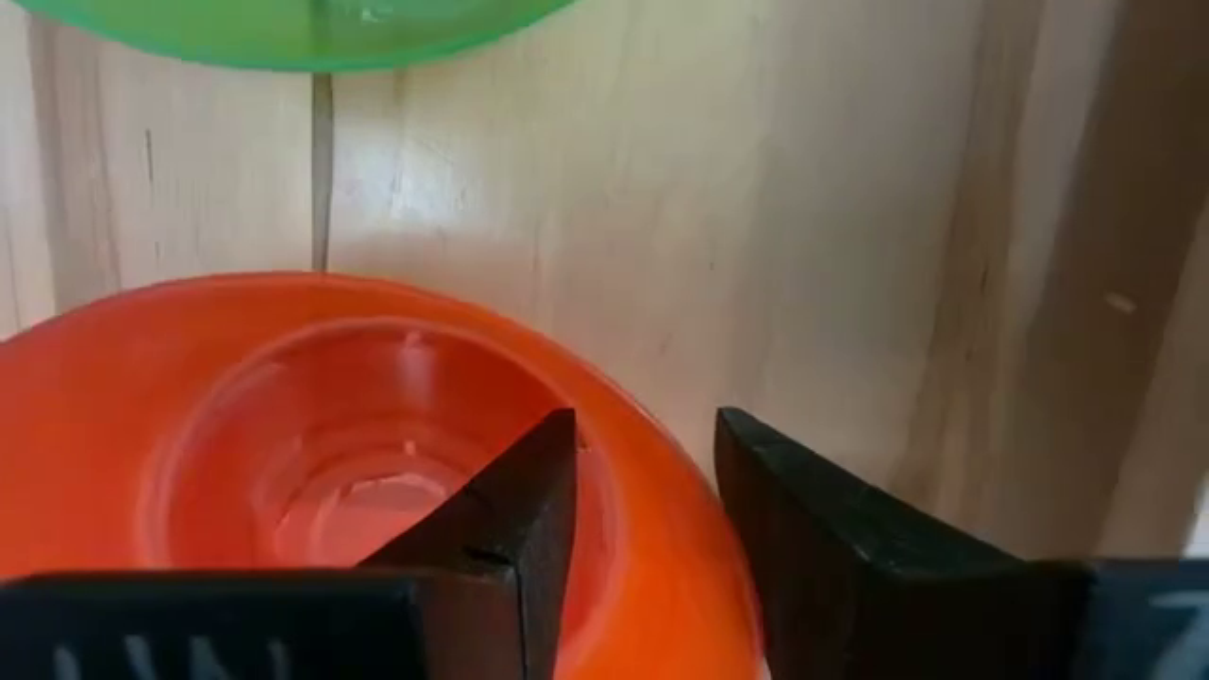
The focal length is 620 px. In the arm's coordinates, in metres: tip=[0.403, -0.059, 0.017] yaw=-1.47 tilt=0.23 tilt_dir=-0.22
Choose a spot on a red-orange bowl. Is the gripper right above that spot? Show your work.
Red-orange bowl: at (340, 435)
Spot straight below the gripper: (660, 448)
Error right in the image ≈ -0.058 m
Error up in the image ≈ 0.001 m
Image right, in the arm's axes = (cos(yaw), sin(yaw)) = (cos(-1.47), sin(-1.47)) = (0.101, -0.995)
Image up, in the arm's axes = (-sin(yaw), cos(yaw)) = (0.995, 0.101)
Move = error right × image right + error up × image up = -0.058 × (0.101, -0.995) + 0.001 × (0.995, 0.101) = (-0.005, 0.058) m
New position = tip + move = (0.403, -0.059) + (-0.005, 0.058) = (0.398, -0.001) m
Length of the move = √((-0.005)² + 0.058²) = 0.058 m
Lined up (within 0.02 m)? 0.058 ≥ 0.02, so no
